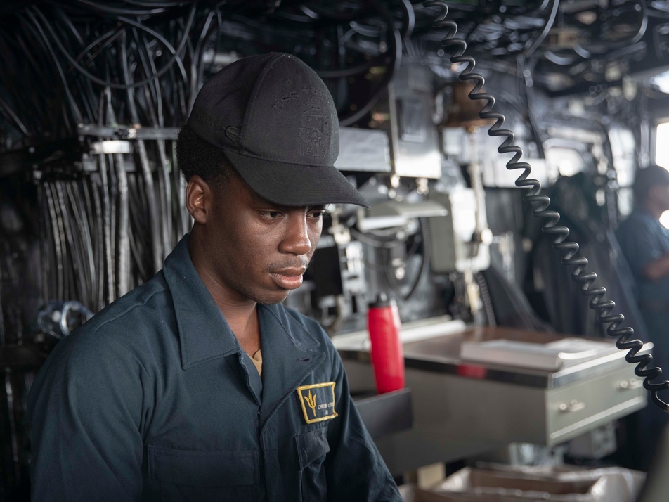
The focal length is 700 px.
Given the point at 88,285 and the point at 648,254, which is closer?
the point at 88,285

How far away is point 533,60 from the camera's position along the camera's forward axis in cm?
389

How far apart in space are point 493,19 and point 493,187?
3.77ft

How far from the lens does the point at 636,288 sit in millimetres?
3990

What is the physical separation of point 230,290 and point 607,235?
120 inches

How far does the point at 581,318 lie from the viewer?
3971mm

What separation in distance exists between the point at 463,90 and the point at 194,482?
91.6 inches

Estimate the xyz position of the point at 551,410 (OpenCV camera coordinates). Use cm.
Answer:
(70, 51, 226)

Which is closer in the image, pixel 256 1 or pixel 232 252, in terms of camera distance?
pixel 232 252

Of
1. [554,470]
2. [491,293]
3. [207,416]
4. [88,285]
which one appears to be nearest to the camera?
[207,416]

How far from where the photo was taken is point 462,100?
10.2ft

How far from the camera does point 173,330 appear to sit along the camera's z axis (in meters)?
1.28

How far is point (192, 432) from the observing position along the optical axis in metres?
1.24

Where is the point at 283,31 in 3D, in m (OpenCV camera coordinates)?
(-0.21, -0.89, 2.87)

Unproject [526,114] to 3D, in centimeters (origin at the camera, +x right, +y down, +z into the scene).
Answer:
(107, -76, 392)

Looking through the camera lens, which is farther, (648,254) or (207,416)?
(648,254)

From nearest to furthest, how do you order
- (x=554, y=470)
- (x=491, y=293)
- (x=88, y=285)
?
(x=88, y=285) < (x=554, y=470) < (x=491, y=293)

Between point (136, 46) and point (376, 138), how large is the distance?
38.2 inches

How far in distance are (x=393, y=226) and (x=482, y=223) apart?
497 millimetres

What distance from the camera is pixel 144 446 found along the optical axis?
1212mm

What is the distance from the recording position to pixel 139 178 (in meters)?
2.20

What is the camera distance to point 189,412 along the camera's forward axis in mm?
1236

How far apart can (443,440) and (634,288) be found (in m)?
1.84
